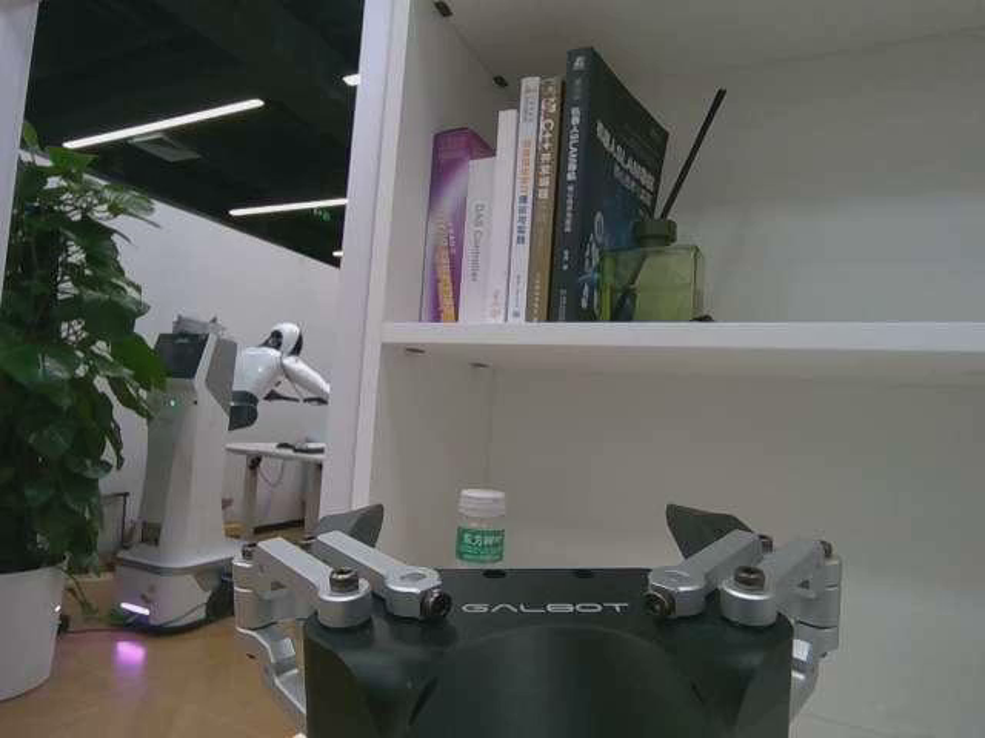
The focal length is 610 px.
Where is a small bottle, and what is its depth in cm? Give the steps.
Position in the image: (480, 541)
Edge pixels: (459, 527), (504, 528)
Size in pixels = sqrt((504 - 459)^2 + (528 - 527)^2) = 45 px
Actual size: about 3.8 cm
Distance = focal length * actual size / size in pixels = 610 * 3.8 / 45 = 51.5 cm
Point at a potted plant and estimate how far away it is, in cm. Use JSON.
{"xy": [73, 354], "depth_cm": 191.2}
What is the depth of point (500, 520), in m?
0.51
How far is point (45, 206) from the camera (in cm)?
204.3
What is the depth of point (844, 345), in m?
0.39
